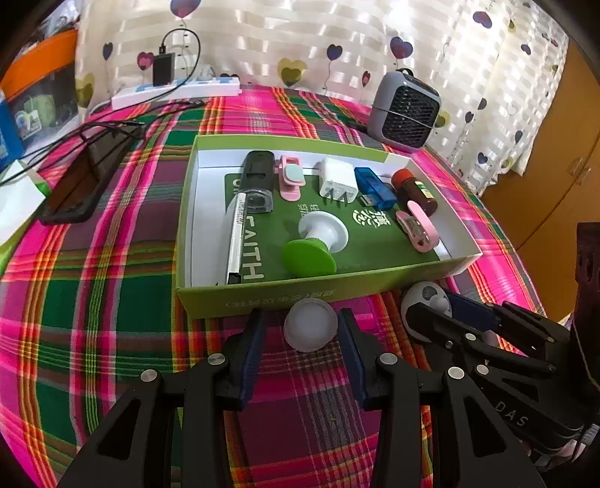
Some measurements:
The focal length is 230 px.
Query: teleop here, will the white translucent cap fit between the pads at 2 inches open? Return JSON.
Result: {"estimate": true}
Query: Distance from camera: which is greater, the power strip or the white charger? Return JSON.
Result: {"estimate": "power strip"}
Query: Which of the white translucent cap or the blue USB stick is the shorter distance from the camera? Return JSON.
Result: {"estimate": "white translucent cap"}
